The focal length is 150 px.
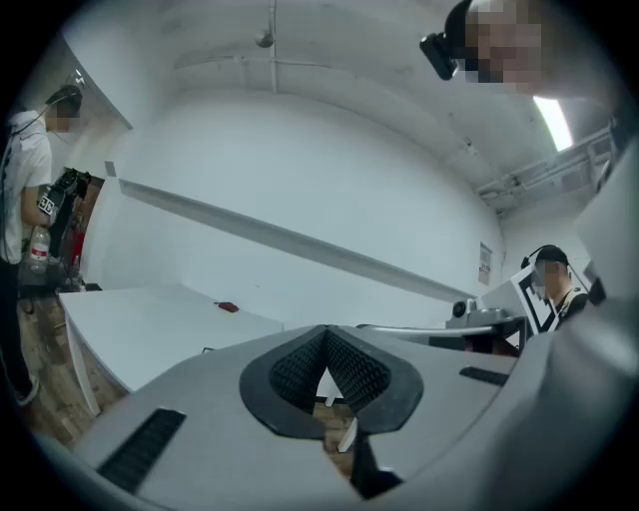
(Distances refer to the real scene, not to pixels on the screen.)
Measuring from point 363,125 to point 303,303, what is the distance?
1.560 metres

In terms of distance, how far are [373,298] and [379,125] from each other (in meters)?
1.524

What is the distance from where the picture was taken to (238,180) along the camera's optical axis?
3.085 feet

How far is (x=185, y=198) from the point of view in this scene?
91.8 centimetres

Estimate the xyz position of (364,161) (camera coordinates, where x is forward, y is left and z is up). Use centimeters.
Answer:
(102.8, -34.3, 71.6)

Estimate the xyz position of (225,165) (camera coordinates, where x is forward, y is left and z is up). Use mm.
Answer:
(928, 717, 670)

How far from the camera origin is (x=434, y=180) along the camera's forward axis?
3.652 feet

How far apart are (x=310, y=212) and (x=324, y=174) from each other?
303 millimetres

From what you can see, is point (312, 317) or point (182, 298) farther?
point (312, 317)

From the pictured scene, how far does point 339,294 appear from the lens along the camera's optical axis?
1160 millimetres

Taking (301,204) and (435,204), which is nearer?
(301,204)

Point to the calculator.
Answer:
(208, 349)

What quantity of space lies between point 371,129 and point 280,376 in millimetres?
1553

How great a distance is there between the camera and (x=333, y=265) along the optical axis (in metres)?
1.160

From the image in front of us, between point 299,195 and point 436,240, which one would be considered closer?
point 299,195

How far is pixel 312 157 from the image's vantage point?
98.2 cm

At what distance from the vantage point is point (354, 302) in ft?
3.861

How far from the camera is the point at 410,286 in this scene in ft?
4.112
